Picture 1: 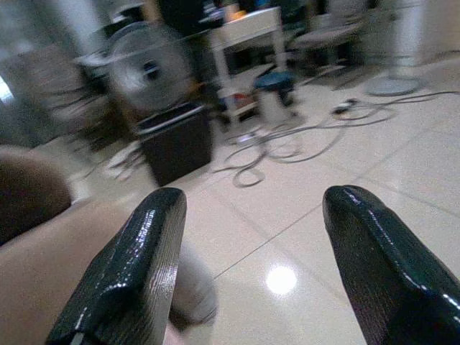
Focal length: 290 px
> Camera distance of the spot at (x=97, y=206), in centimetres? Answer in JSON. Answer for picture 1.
{"answer_cm": 98.0}
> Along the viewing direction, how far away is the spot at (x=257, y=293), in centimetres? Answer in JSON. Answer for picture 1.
{"answer_cm": 97.9}
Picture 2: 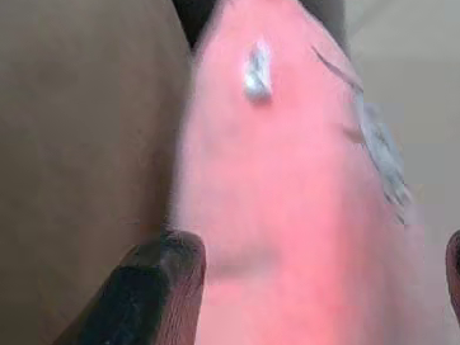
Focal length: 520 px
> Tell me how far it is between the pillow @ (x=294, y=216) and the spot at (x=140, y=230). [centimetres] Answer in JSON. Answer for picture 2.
{"answer_cm": 7.4}
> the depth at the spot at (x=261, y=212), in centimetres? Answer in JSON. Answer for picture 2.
{"answer_cm": 20.6}
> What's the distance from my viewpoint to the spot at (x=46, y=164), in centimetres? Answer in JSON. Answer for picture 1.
{"answer_cm": 100.4}
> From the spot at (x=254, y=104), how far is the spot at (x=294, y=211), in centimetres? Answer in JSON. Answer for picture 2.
{"answer_cm": 5.7}
